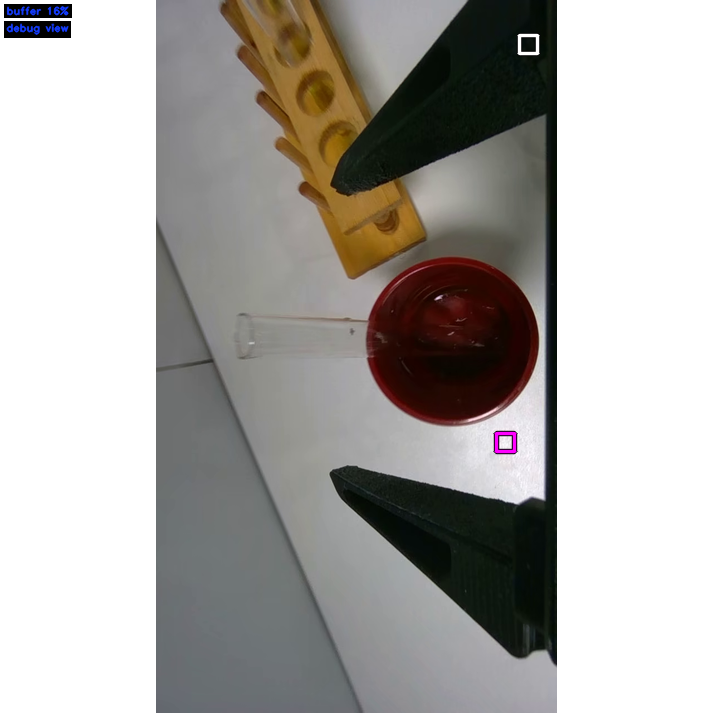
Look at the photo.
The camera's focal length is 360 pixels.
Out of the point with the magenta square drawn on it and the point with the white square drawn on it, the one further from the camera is the point with the magenta square drawn on it.
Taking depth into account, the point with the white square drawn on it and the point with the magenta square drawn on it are 24.3 cm apart.
